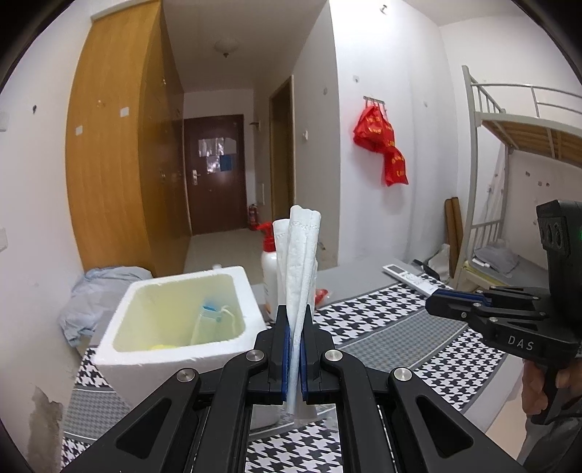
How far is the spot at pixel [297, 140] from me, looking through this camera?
approx. 1.905 m

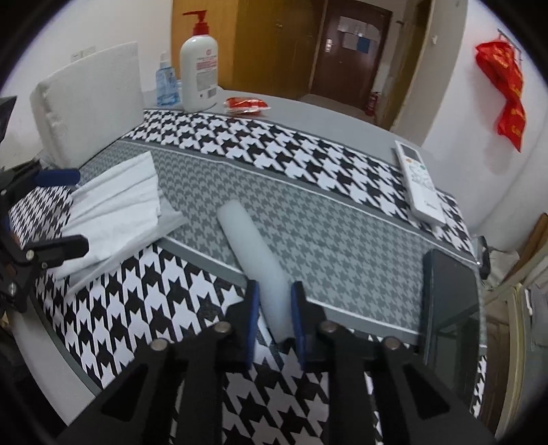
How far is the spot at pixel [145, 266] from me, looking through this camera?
approx. 0.130 m

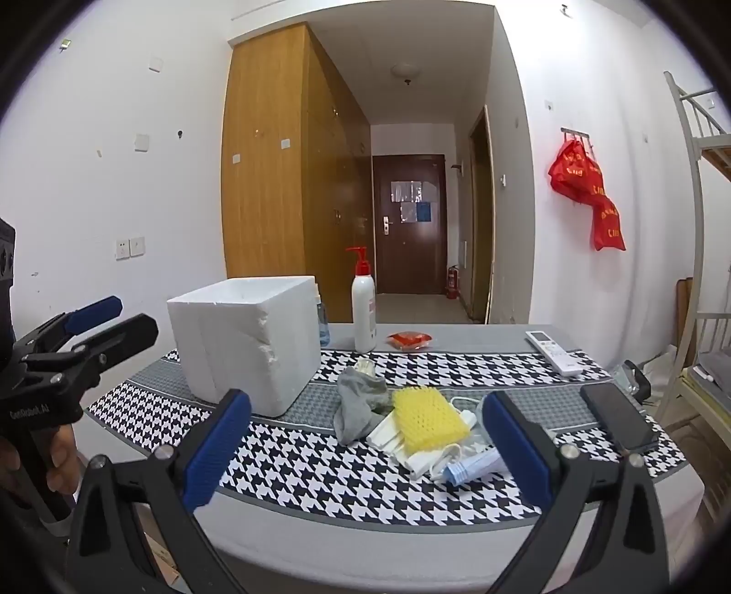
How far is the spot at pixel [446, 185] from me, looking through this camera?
approx. 3.546 m

